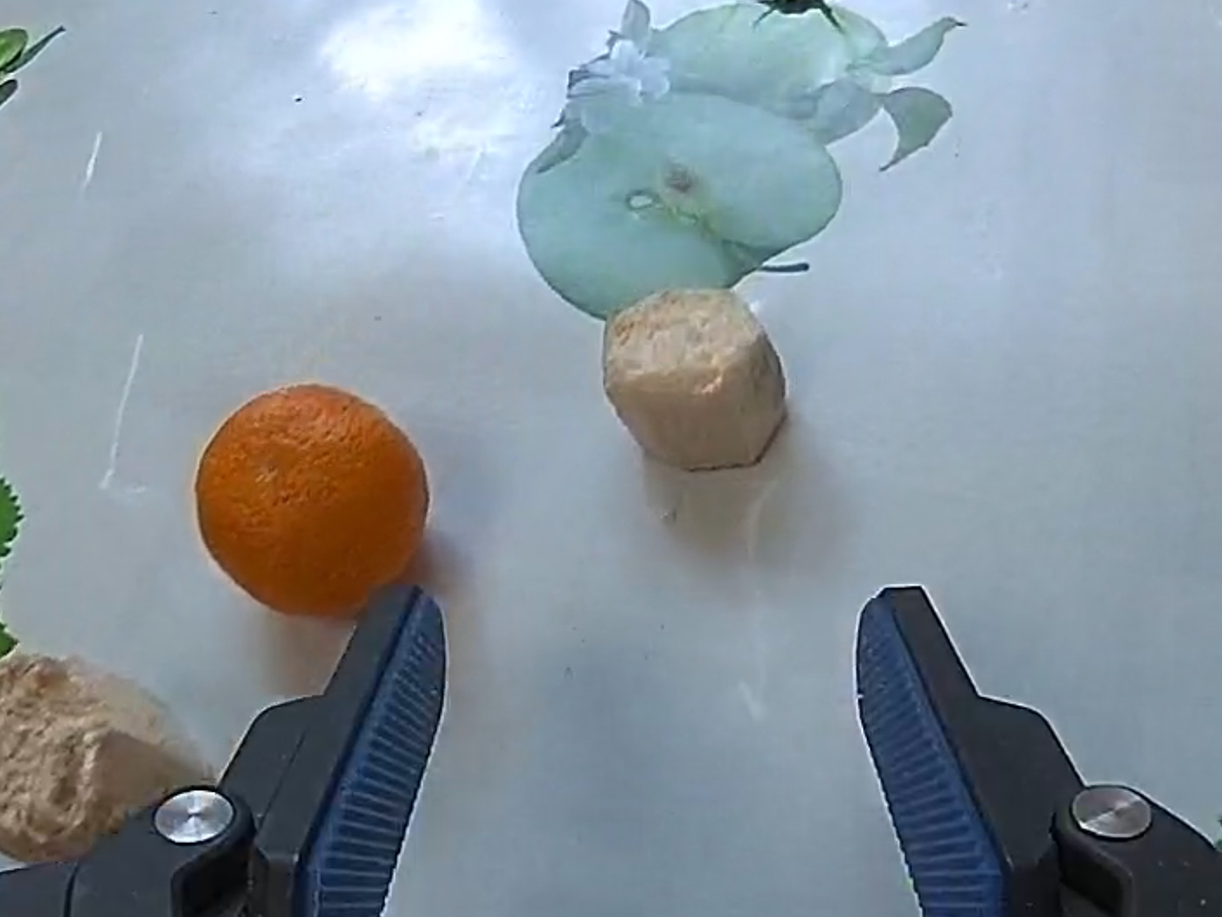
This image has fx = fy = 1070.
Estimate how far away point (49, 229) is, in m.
0.236
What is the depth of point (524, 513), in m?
0.164
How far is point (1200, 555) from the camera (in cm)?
13.7
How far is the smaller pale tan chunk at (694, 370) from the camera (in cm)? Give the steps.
True span ≈ 2.7 cm
Edge pixels: (694, 290), (694, 470)
Span in pixels = 470 - 290 = 180 px
Distance = focal length · true span / span in pixels = 1070 · 2.7 / 180 = 16.1 cm
